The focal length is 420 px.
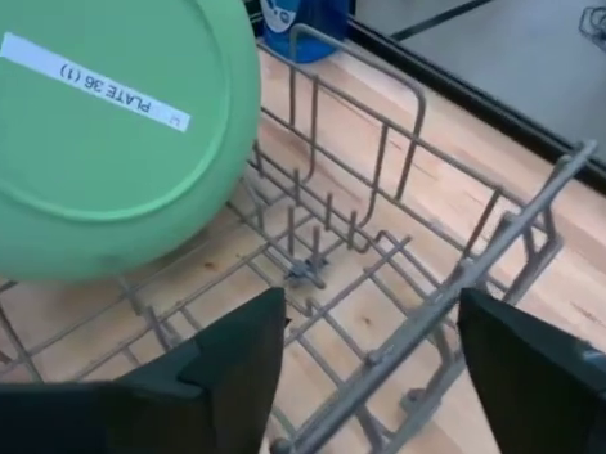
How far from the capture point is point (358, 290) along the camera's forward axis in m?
0.319

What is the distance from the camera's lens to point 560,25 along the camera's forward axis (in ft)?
7.035

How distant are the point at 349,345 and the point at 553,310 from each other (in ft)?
0.530

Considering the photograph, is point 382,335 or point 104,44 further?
point 382,335

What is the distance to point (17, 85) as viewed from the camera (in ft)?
0.691

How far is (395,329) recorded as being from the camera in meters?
0.297

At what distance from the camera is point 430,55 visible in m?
2.001

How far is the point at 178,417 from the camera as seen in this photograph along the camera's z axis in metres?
0.050

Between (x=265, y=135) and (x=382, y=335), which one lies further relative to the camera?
(x=265, y=135)

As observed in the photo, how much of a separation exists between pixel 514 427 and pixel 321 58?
1.662 feet

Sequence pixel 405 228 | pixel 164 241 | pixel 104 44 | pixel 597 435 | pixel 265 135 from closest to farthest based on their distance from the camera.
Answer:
pixel 597 435 → pixel 104 44 → pixel 164 241 → pixel 405 228 → pixel 265 135

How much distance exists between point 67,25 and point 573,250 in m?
0.388

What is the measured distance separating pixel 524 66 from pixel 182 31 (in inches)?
84.21

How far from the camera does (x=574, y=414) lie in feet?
0.194

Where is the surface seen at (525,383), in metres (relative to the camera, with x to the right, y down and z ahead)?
(0.041, 0.029, 0.072)

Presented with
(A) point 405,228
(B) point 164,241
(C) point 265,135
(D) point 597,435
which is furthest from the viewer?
(C) point 265,135

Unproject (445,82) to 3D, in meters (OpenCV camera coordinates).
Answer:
(0.163, -0.164, 0.459)

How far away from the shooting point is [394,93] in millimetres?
473

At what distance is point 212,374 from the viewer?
6.2 cm

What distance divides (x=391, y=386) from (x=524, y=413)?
21.5cm

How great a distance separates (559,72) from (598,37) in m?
0.410

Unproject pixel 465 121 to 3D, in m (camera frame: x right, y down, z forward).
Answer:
(0.178, -0.116, 0.442)
